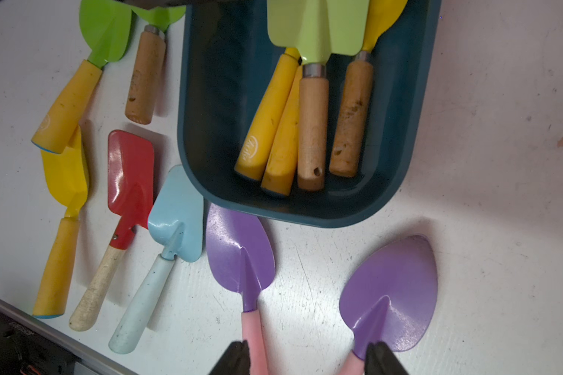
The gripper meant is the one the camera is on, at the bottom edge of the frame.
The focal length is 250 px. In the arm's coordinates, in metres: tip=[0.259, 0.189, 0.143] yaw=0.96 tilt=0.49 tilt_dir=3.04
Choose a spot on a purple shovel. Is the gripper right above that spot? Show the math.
Purple shovel: at (388, 299)
Spot straight below the gripper: (352, 271)
Offset right in the image ~ 0.031 m
Offset up in the image ~ -0.020 m
Image right, in the arm's axes = (cos(yaw), sin(yaw)) = (cos(0.96), sin(0.96)) = (0.574, 0.819)
Image up, in the arm's axes = (-sin(yaw), cos(yaw)) = (-0.819, 0.574)
Move = offset right * image right + offset up * image up = 0.031 * (0.574, 0.819) + (-0.020) * (-0.819, 0.574) = (0.034, 0.014) m
Target = tip + move = (0.259, 0.189) + (0.034, 0.014) = (0.293, 0.203) m
Distance to move = sqrt(0.034**2 + 0.014**2) = 0.037 m
Lined up (within 0.02 m)? 0.037 >= 0.02, so no
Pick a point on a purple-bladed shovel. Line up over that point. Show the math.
Purple-bladed shovel: at (241, 260)
Spot straight below the gripper: (352, 271)
Offset right in the image ~ -0.109 m
Offset up in the image ~ 0.002 m
Image right, in the arm's axes = (cos(yaw), sin(yaw)) = (cos(0.96), sin(0.96)) = (0.574, 0.819)
Image up, in the arm's axes = (-sin(yaw), cos(yaw)) = (-0.819, 0.574)
Move = offset right * image right + offset up * image up = -0.109 * (0.574, 0.819) + 0.002 * (-0.819, 0.574) = (-0.064, -0.088) m
Target = tip + move = (0.259, 0.189) + (-0.064, -0.088) = (0.195, 0.101) m
Distance to move = sqrt((-0.064)**2 + (-0.088)**2) = 0.109 m
Lined up before the move (within 0.02 m)? 0.109 >= 0.02, so no
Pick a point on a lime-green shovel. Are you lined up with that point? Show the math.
Lime-green shovel: at (159, 17)
Spot straight below the gripper: (352, 271)
Offset right in the image ~ -0.195 m
Offset up in the image ~ 0.230 m
Image right, in the arm's axes = (cos(yaw), sin(yaw)) = (cos(0.96), sin(0.96)) = (0.574, 0.819)
Image up, in the arm's axes = (-sin(yaw), cos(yaw)) = (-0.819, 0.574)
Move = offset right * image right + offset up * image up = -0.195 * (0.574, 0.819) + 0.230 * (-0.819, 0.574) = (-0.300, -0.028) m
Target = tip + move = (0.259, 0.189) + (-0.300, -0.028) = (-0.041, 0.161) m
Distance to move = sqrt((-0.300)**2 + (-0.028)**2) = 0.301 m
Lined up (within 0.02 m)? 0.301 >= 0.02, so no
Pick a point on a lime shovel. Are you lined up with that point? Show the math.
Lime shovel: at (105, 15)
Spot straight below the gripper: (352, 271)
Offset right in the image ~ -0.265 m
Offset up in the image ~ 0.241 m
Image right, in the arm's axes = (cos(yaw), sin(yaw)) = (cos(0.96), sin(0.96)) = (0.574, 0.819)
Image up, in the arm's axes = (-sin(yaw), cos(yaw)) = (-0.819, 0.574)
Move = offset right * image right + offset up * image up = -0.265 * (0.574, 0.819) + 0.241 * (-0.819, 0.574) = (-0.349, -0.079) m
Target = tip + move = (0.259, 0.189) + (-0.349, -0.079) = (-0.090, 0.110) m
Distance to move = sqrt((-0.349)**2 + (-0.079)**2) = 0.358 m
Lined up (within 0.02 m)? 0.358 >= 0.02, so no
